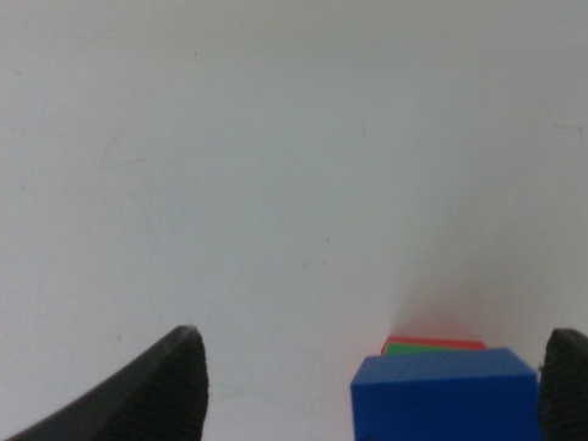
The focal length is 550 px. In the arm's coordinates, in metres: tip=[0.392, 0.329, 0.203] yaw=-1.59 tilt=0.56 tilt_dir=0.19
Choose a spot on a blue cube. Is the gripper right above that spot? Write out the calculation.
Blue cube: at (442, 392)
Where the gripper would land: (396, 349)
Gap right in the picture ≈ 0.017 m
Gap up in the picture ≈ -0.009 m
Picture right, in the arm's axes = (cos(yaw), sin(yaw)) = (cos(-1.59), sin(-1.59)) = (-0.019, -1.000)
Picture up, in the arm's axes = (-sin(yaw), cos(yaw)) = (1.000, -0.019)
Move = gap right * picture right + gap up * picture up = 0.017 * (-0.019, -1.000) + (-0.009) * (1.000, -0.019) = (-0.009, -0.017) m
Goal = tip + move = (0.392, 0.329) + (-0.009, -0.017) = (0.383, 0.312) m
Distance to move = sqrt((-0.009)^2 + (-0.017)^2) = 0.019 m
Lined up (within 0.02 m)? 0.019 < 0.02, so yes
